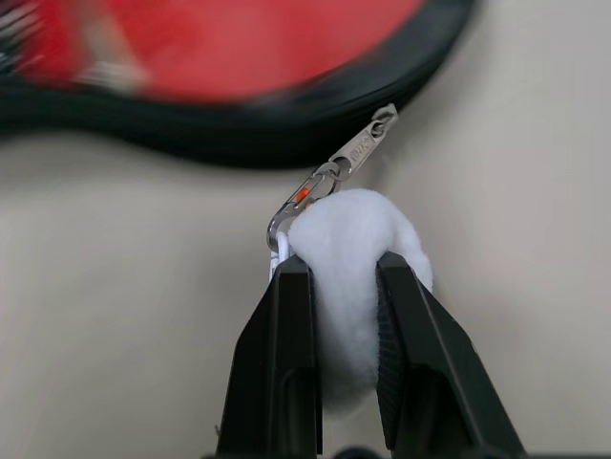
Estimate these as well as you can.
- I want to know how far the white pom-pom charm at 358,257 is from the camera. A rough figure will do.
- Roughly 3 in from the viewpoint.
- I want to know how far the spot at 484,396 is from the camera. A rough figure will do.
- Roughly 2 in from the viewpoint.
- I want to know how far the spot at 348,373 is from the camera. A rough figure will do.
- Roughly 3 in from the viewpoint.
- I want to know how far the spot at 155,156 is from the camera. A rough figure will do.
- Roughly 5 in from the viewpoint.
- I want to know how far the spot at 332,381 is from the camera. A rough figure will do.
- Roughly 3 in from the viewpoint.
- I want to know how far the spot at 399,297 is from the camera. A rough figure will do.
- Roughly 3 in from the viewpoint.
